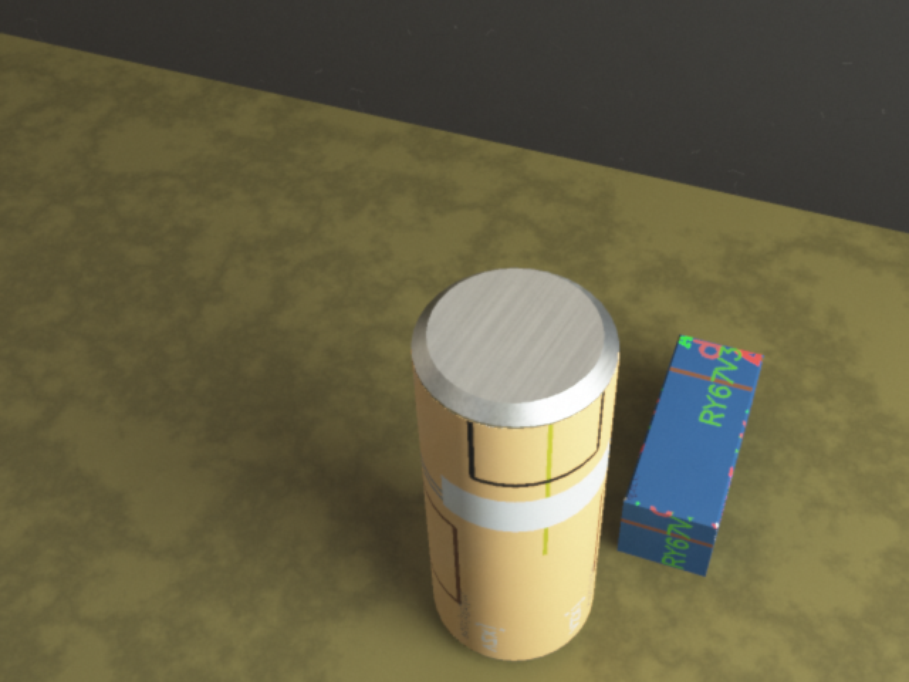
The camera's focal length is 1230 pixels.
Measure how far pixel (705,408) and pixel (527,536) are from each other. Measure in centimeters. 11.2 centimeters
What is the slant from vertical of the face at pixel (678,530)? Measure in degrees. 0°
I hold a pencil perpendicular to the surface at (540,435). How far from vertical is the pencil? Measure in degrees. 90°
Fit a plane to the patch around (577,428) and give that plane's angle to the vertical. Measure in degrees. 0°
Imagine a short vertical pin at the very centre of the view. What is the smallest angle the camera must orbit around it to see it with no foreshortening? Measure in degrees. 50°
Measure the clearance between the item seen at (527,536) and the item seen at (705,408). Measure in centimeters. 1.3 centimeters
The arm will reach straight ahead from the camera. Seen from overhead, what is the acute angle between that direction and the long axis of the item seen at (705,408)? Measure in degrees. 23°
